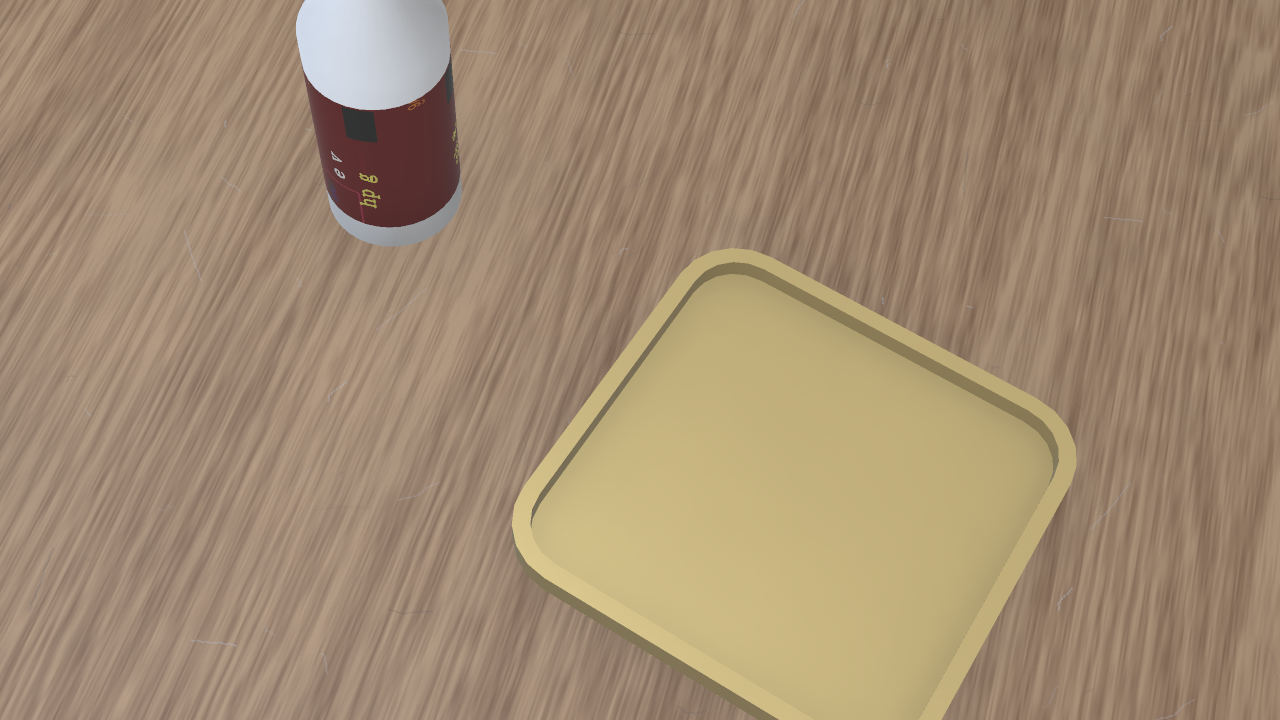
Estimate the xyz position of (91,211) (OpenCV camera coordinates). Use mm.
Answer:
(-242, -65, 751)

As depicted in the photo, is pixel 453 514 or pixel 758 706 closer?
pixel 758 706

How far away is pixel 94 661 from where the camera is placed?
0.65 meters

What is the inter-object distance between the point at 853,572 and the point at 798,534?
0.03 meters

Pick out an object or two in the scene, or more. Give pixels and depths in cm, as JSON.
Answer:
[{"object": "tray", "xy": [795, 498], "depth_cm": 69.2}]

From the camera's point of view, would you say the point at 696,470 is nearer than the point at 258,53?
Yes

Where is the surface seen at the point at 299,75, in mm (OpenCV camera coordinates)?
(-159, -133, 794)

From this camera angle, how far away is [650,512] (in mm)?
686

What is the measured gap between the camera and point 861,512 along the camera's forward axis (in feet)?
2.26

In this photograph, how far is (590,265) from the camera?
2.454 feet

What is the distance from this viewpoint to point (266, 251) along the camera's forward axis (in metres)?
0.74

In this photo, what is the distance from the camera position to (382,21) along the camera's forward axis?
64.0 centimetres

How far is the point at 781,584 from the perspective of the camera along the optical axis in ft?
2.21

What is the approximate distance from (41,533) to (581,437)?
21.7 centimetres

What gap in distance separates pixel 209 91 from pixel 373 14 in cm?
17.9

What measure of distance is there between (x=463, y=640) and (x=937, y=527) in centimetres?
19.5

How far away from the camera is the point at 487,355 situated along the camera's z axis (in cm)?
72.3

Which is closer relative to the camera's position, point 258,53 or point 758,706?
point 758,706
